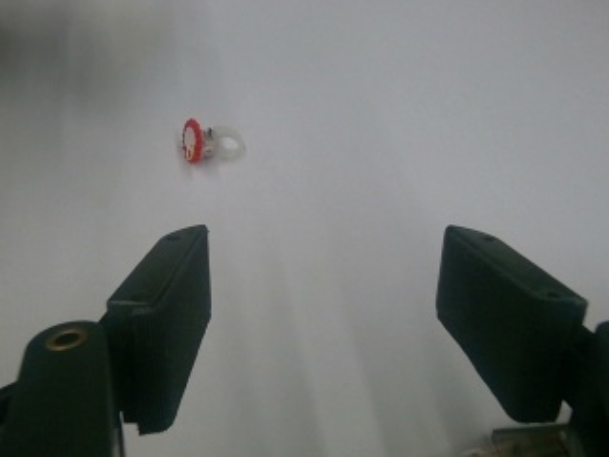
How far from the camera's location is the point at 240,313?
0.628 ft

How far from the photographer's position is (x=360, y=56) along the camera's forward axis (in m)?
0.29

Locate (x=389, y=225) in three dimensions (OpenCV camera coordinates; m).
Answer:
(0.046, -0.002, 0.228)

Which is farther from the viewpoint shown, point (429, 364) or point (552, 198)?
point (552, 198)

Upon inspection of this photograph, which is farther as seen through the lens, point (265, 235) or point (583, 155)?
point (583, 155)

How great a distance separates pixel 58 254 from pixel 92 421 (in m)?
0.17

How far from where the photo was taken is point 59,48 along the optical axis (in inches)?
10.03

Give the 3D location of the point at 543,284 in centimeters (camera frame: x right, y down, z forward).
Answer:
(4.1, 1.0, 7.3)

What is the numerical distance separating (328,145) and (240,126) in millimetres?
54

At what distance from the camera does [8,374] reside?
163 mm

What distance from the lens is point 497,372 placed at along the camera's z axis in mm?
77

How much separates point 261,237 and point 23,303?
0.11m

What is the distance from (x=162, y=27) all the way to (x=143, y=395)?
281 millimetres

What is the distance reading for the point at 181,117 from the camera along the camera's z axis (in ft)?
0.80

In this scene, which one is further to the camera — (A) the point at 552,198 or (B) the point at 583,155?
(B) the point at 583,155

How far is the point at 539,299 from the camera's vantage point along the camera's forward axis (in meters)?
0.07

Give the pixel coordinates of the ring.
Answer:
(206, 143)

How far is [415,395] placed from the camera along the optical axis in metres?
0.19
